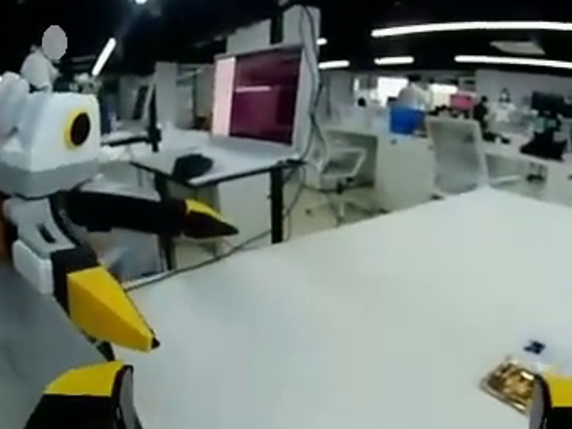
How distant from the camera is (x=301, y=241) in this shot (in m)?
0.64

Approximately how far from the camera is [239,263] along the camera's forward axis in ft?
1.81

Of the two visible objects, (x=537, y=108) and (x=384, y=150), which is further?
(x=537, y=108)

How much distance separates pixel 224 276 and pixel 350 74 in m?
5.54

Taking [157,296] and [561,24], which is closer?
[157,296]

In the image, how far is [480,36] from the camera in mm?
4471

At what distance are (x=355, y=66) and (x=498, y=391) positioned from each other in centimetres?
601.2

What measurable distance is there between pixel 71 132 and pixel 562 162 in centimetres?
271.3

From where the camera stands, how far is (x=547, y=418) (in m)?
0.06

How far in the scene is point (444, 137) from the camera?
189.6 cm

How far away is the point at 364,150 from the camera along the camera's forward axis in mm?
2867

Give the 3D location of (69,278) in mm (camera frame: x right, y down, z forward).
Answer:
(-96, 28, 135)

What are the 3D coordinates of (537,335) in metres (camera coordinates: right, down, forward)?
(0.291, 0.145, 0.324)

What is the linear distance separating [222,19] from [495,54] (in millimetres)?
5627

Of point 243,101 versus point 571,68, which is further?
point 571,68

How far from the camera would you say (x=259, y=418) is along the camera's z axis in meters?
0.26

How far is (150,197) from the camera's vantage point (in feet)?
0.84
